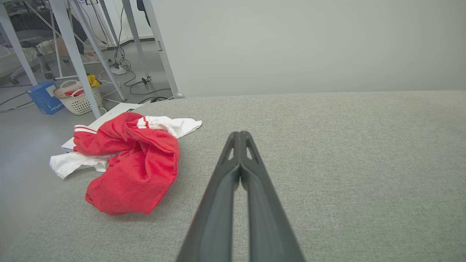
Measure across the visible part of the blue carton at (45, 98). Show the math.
Actual size: about 21.9 cm
Endpoints: (38, 83), (53, 113)
Size in the image = sqrt((53 - 38)^2 + (113 - 83)^2) = 34 px
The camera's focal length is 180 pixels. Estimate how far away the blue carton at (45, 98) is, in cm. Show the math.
Distance = focal length * actual size / size in the image = 180 * 21.9 / 34 = 115.9 cm
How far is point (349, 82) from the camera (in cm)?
61.6
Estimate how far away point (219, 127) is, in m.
0.349
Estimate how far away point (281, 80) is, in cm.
65.3
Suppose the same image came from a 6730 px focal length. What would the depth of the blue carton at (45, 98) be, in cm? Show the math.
Distance = focal length * actual size / size in the image = 6730 * 21.9 / 34 = 4334.9 cm
